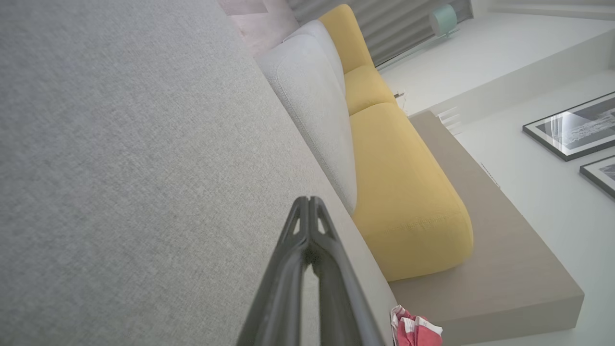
Input: Which one is deeper in the image, the surface at [550, 130] or the garment located at [416, 331]?
Output: the surface at [550, 130]
Input: what's the real distance the garment located at [416, 331] to the surface at [191, 325]
(in centimeters)
Output: 50.5 centimetres
Input: the depth at the surface at [214, 59], in centimeters?
Output: 27.0 centimetres
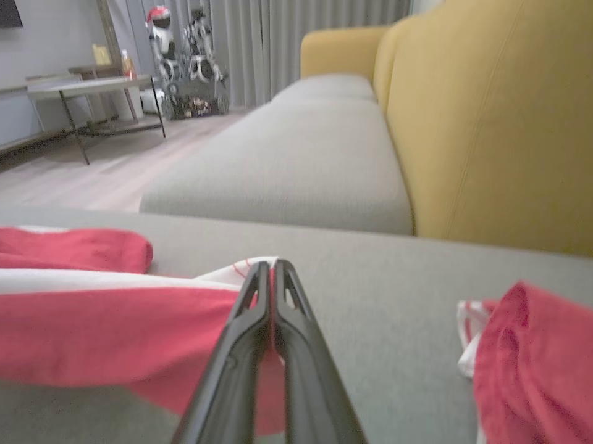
Input: Which one is deeper in the image, the surface at [529, 287] or the surface at [360, 196]?
Output: the surface at [360, 196]
Input: what's the real distance the surface at [355, 362] to the surface at [529, 287]
(in centimeters)
Output: 11.4 centimetres
Input: the depth at the surface at [437, 237], in centimeters?
Output: 51.8 centimetres
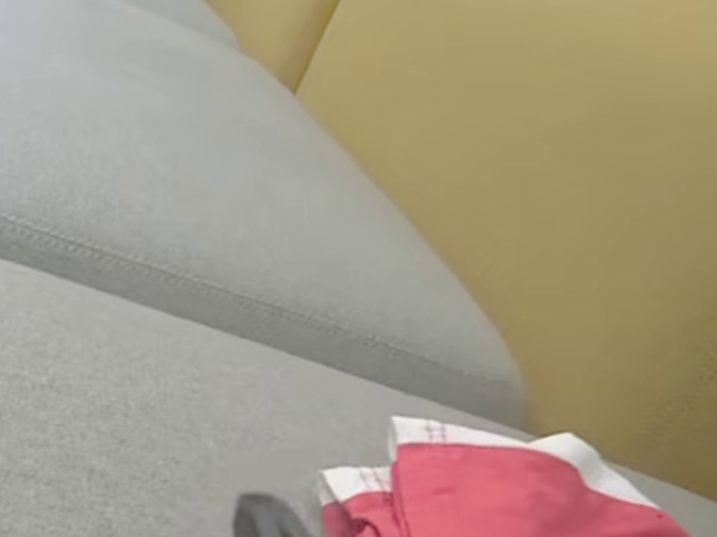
Input: Which one is deeper in the image, the surface at [225, 354] or the surface at [9, 92]?
Output: the surface at [9, 92]
Input: what's the real distance the surface at [584, 61] to the surface at [26, 316]
(in centimeters)
Output: 75.9 centimetres
Input: the depth at the surface at [139, 63], in centimeters?
Output: 105.8 centimetres
